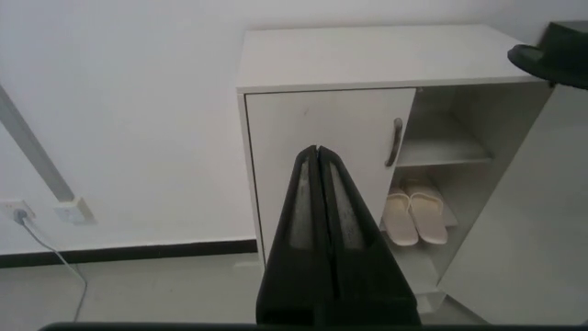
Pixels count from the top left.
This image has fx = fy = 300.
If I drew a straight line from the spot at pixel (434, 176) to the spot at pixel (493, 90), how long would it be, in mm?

288 mm

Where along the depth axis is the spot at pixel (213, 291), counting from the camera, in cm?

88.6 cm

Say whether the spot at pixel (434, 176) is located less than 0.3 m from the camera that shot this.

nope

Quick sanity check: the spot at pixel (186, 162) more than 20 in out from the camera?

yep

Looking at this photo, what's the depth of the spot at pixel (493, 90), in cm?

54.1 cm

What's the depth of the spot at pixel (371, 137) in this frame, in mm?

423 mm

